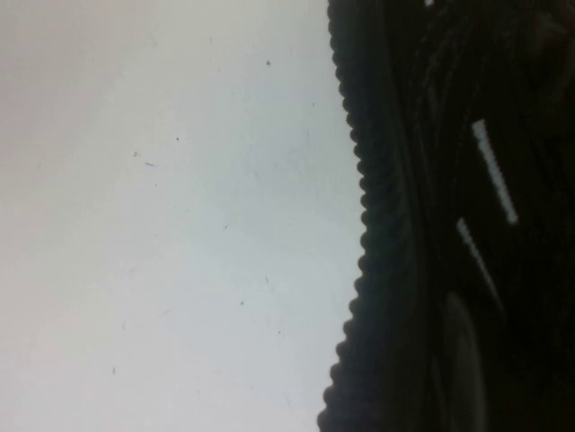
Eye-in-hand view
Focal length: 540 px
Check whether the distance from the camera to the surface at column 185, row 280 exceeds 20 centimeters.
Yep
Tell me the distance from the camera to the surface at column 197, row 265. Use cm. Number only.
36.7
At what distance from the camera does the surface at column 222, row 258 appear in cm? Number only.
37.3
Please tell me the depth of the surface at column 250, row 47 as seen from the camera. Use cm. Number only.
41.2
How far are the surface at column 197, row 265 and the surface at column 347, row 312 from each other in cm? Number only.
11.3
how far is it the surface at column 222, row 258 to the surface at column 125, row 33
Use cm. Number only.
17.5
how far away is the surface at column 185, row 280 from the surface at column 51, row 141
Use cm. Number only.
12.7
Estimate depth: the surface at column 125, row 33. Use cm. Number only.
38.8
